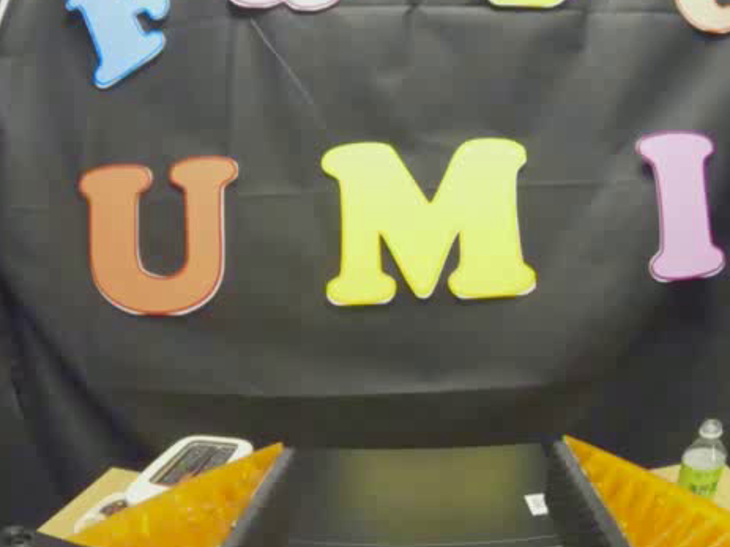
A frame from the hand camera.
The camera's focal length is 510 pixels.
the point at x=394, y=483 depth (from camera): 51.1 cm
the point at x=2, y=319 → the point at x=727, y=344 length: 144.8 cm
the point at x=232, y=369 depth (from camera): 83.8 cm
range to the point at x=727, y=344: 79.0 cm
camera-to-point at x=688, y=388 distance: 79.9 cm
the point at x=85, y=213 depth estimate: 85.4 cm
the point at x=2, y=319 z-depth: 84.0 cm
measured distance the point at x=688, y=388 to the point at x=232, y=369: 83.6 cm
